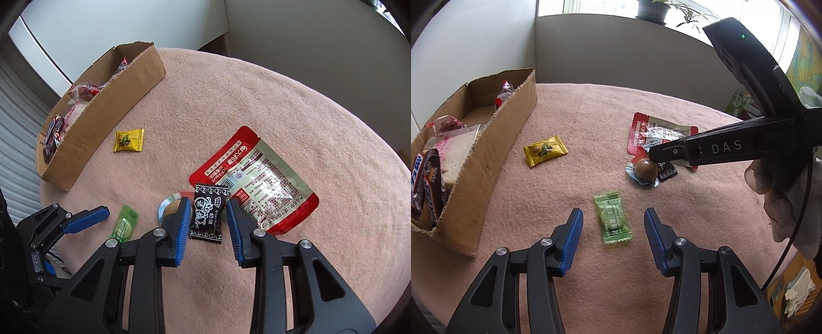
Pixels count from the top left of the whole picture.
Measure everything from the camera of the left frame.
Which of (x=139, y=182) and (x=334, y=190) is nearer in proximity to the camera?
(x=334, y=190)

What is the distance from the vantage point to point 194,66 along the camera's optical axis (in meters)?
0.218

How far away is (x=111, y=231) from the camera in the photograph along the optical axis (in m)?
0.139

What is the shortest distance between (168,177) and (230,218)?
0.079 metres

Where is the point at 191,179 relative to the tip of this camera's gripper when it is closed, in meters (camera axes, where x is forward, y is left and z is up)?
(0.019, 0.015, 0.021)

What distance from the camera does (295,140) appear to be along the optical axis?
5.63 inches

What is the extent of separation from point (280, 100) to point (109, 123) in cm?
22.8

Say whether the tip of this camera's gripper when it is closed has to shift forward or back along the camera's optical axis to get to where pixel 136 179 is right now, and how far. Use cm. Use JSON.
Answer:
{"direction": "forward", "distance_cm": 3.0}

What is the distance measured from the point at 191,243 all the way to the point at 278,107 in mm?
169

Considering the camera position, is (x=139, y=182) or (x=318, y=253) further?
(x=139, y=182)

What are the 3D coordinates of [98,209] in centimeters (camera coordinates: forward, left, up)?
(13.2, 11.2, -4.9)

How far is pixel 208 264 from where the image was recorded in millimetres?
114

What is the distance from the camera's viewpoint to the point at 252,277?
0.103 metres

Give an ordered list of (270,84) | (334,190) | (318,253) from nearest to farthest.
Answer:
(318,253), (334,190), (270,84)

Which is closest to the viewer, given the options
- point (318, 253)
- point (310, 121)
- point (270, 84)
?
point (318, 253)

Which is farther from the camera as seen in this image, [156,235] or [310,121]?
[310,121]

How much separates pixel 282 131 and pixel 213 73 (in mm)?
128

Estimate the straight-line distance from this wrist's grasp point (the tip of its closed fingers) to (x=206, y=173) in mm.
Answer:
31

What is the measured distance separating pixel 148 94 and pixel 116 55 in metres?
0.171

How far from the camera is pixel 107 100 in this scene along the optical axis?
162 mm

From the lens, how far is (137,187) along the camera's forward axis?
155 millimetres

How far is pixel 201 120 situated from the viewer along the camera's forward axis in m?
0.173

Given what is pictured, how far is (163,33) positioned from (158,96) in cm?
31.4

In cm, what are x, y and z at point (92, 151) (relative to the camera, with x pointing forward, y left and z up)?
(18.7, 16.6, 1.5)

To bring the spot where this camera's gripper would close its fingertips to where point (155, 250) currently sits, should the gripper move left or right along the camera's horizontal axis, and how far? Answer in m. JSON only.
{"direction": "left", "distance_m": 0.025}

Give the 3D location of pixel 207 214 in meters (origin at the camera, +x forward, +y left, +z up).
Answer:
(0.119, -0.001, -0.040)

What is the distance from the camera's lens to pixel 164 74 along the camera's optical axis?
0.719 feet
